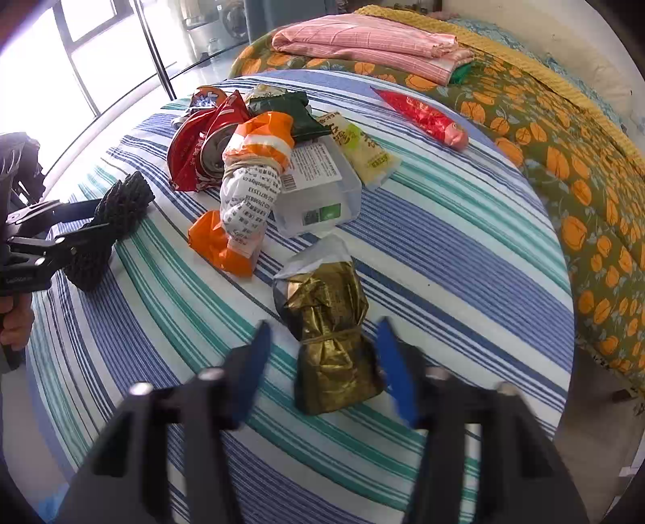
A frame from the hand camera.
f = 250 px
Order the spot at (x=321, y=92) and the spot at (x=298, y=307) by distance to the camera: which is closest?
spot at (x=298, y=307)

Can you estimate how far the gold foil wrapper at (x=329, y=335) is from the spot at (x=321, y=92)? Use mm.
307

Would you say the gold foil wrapper at (x=329, y=335) is behind the spot at (x=150, y=227), depth-wise, from the camera's view?
no

